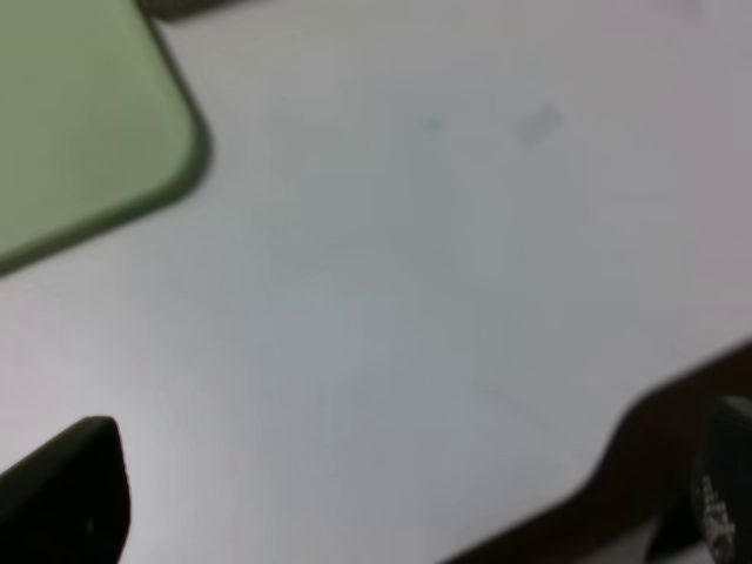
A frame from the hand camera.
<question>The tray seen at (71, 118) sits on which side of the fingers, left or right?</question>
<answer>left</answer>
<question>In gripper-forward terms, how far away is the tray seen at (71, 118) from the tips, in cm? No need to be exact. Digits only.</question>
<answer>25</answer>
